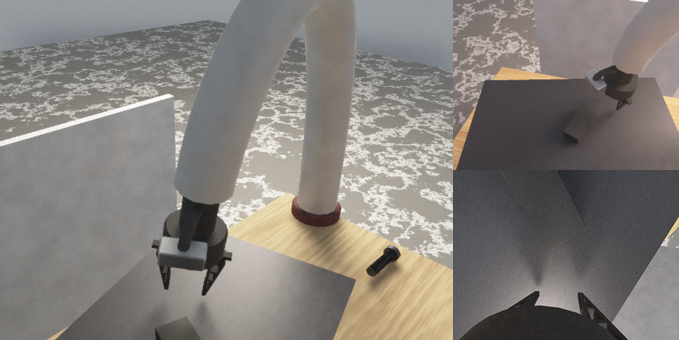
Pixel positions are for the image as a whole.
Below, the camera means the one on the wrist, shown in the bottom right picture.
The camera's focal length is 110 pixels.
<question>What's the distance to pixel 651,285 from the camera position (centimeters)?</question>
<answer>47.5 cm</answer>
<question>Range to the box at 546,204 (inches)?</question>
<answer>3.8 in</answer>
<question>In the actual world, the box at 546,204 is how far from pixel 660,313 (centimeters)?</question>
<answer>52.9 cm</answer>
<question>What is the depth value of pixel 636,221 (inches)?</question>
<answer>5.3 in</answer>
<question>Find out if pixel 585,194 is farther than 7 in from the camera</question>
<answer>no</answer>
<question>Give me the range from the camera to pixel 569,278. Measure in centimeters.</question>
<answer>14.0 cm</answer>
